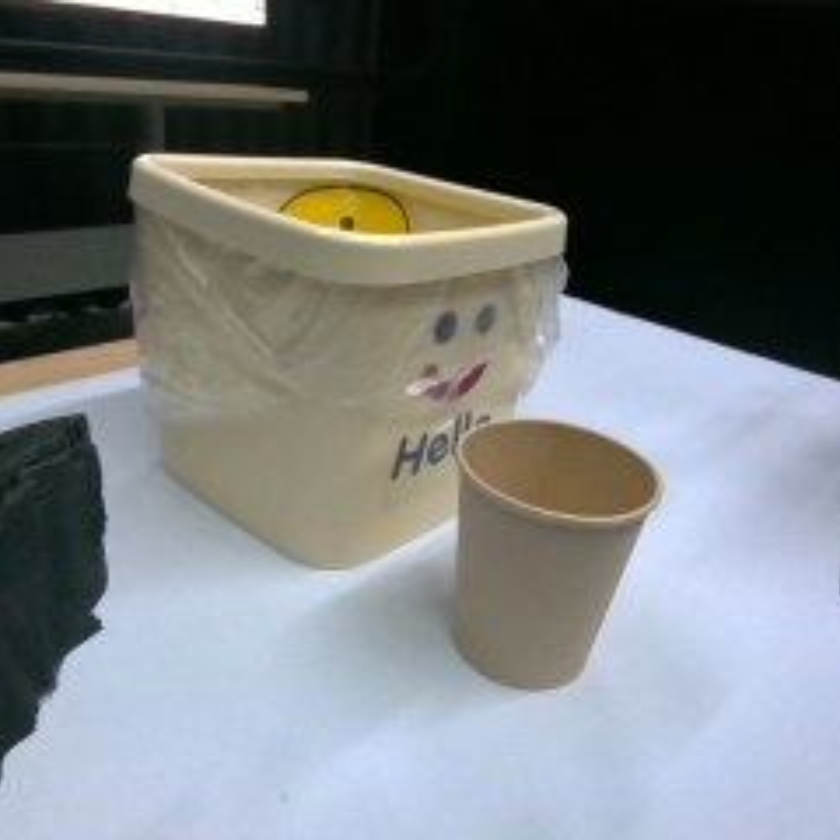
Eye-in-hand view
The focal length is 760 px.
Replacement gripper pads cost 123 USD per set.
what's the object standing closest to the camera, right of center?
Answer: It's an empty paper cup.
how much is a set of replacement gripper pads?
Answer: 123 USD
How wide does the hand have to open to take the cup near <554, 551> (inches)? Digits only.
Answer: 2.3
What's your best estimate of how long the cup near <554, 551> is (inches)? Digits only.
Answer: 4.0
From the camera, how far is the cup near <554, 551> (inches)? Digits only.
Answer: 9.6
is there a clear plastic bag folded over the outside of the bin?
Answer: Yes, there is.
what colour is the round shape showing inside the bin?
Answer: The round shape is yellow.
